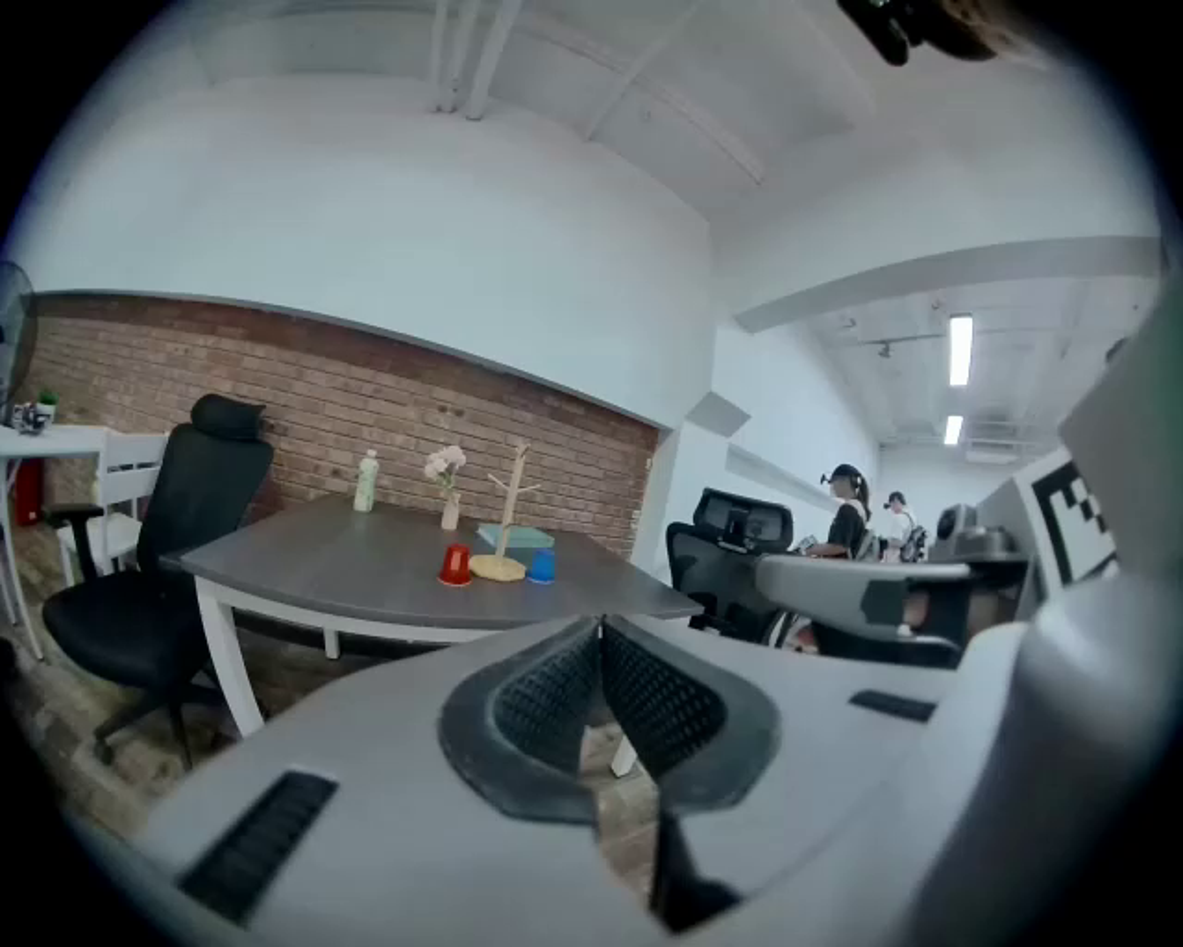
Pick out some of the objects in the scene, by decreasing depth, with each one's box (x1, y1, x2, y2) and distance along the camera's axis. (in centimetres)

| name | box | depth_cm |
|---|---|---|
| flower vase | [440, 492, 460, 531] | 93.6 |
| black office chair | [667, 488, 793, 644] | 90.3 |
| light green bottle | [353, 449, 379, 512] | 82.0 |
| blue cup | [527, 549, 555, 584] | 70.0 |
| red cup | [438, 544, 471, 586] | 55.3 |

